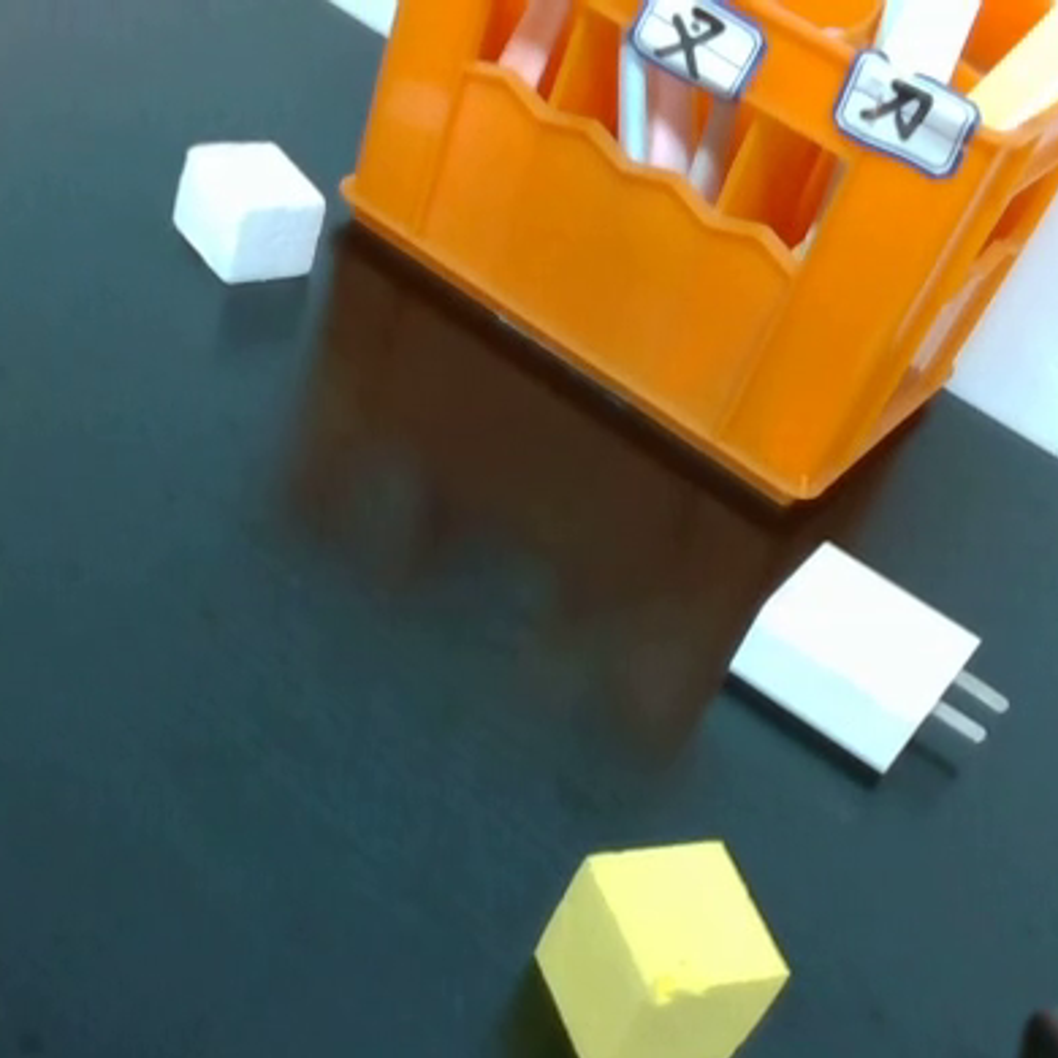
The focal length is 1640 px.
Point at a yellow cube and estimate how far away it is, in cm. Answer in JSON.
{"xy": [660, 958], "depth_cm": 33.2}
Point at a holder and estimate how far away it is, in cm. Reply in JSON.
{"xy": [758, 259], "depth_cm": 48.9}
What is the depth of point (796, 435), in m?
0.509
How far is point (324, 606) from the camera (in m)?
0.430
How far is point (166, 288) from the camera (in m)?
0.510
